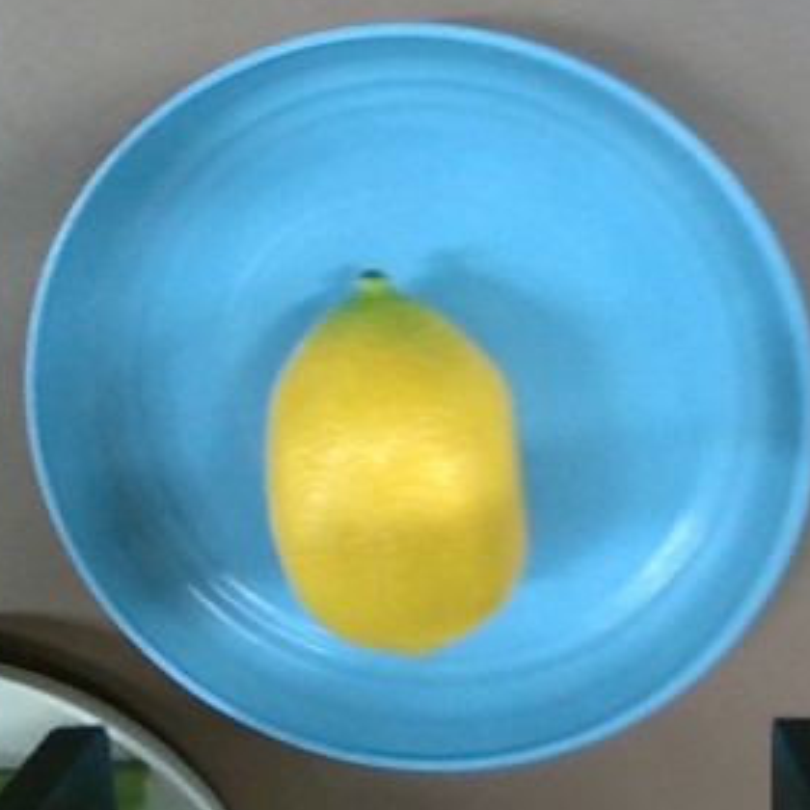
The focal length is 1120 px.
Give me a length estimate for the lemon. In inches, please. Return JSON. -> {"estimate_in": 3.5}
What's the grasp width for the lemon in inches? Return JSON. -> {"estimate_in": 2.2}
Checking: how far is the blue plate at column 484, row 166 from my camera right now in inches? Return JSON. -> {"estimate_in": 11.0}
